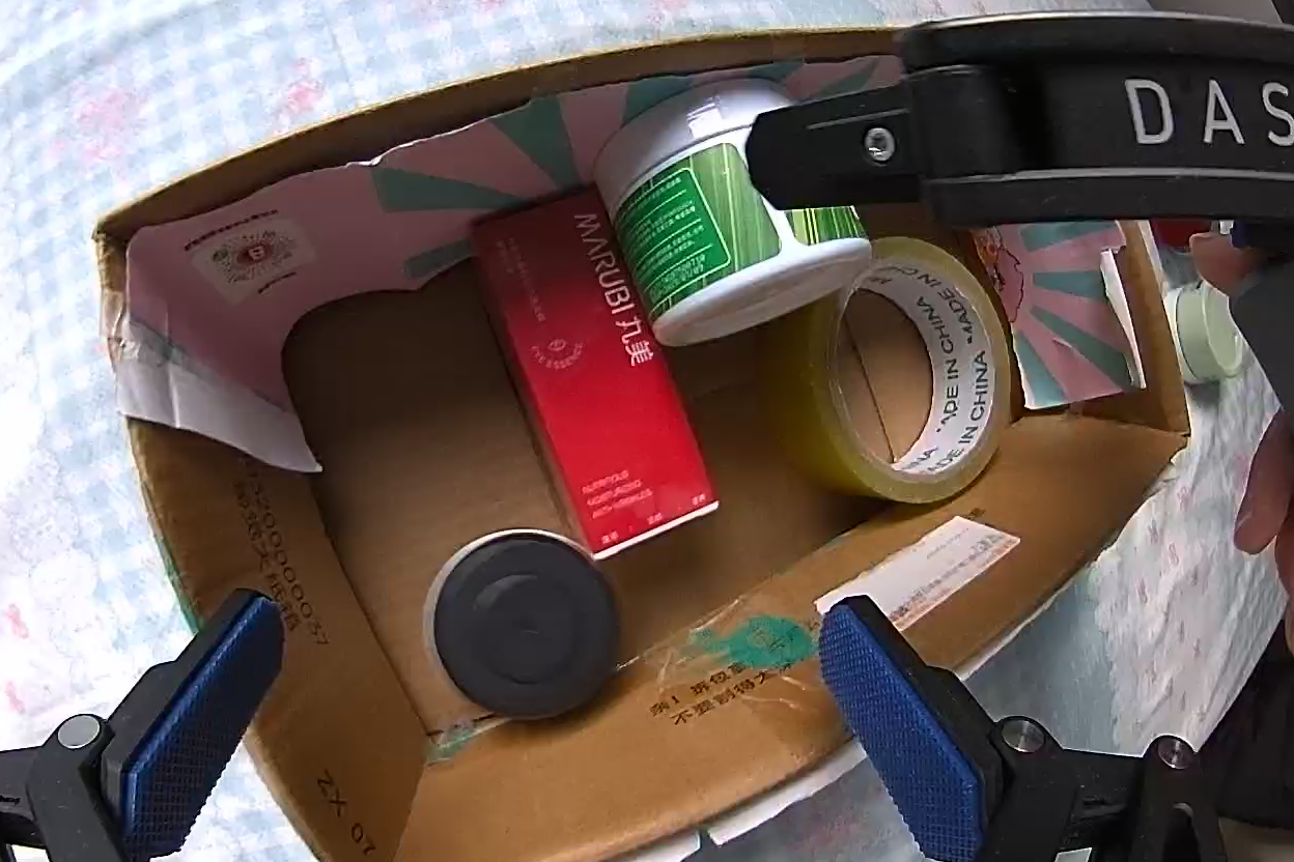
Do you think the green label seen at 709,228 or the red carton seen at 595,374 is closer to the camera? green label
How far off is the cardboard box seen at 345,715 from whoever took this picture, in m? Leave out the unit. 0.148
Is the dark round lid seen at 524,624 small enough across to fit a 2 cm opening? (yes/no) no
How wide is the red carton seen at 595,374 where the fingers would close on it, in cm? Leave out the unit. 4.3
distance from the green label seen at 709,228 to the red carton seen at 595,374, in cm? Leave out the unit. 5.5
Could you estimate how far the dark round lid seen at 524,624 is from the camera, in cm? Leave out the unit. 16.6
